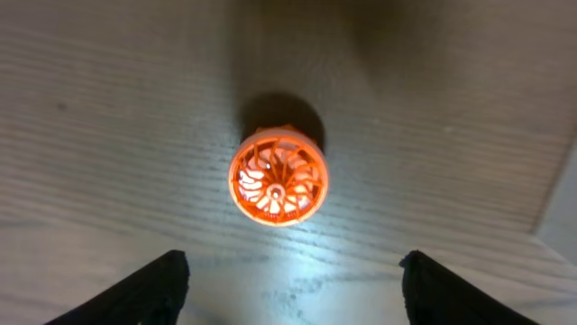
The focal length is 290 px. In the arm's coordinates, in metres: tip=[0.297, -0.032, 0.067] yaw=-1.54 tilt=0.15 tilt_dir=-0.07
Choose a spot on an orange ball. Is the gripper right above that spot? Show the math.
Orange ball: pixel (278, 176)
Spot straight below the gripper: (287, 199)
Error right in the picture ≈ -0.005 m
Error up in the picture ≈ 0.012 m
Picture right, in the arm's axes = (cos(yaw), sin(yaw)) = (cos(-1.54), sin(-1.54)) = (0.031, -1.000)
Picture up, in the arm's axes = (-sin(yaw), cos(yaw)) = (1.000, 0.031)
Move = error right × picture right + error up × picture up = -0.005 × (0.031, -1.000) + 0.012 × (1.000, 0.031) = (0.012, 0.005) m
New position = tip + move = (0.297, -0.032) + (0.012, 0.005) = (0.309, -0.027) m
Distance to move = √(0.012² + 0.005²) = 0.013 m
Lined up (within 0.02 m)? 0.013 < 0.02, so yes
